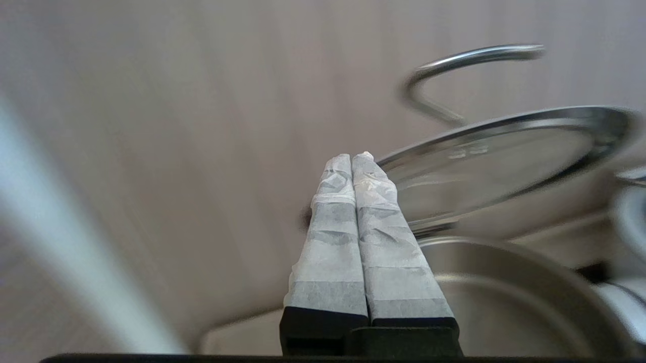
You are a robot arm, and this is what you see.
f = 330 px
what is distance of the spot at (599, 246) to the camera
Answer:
From the lens, the spot at (599, 246) is about 53.8 cm away.
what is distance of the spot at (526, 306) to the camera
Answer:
From the lens, the spot at (526, 306) is about 44.5 cm away.
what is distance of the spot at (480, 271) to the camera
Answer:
From the lens, the spot at (480, 271) is about 48.7 cm away.
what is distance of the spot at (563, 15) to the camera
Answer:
From the lens, the spot at (563, 15) is about 43.8 cm away.
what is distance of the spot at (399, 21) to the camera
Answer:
From the lens, the spot at (399, 21) is about 40.5 cm away.
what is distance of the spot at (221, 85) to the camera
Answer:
From the lens, the spot at (221, 85) is about 40.3 cm away.
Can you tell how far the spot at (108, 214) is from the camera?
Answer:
Looking through the camera, the spot at (108, 214) is about 44.4 cm away.
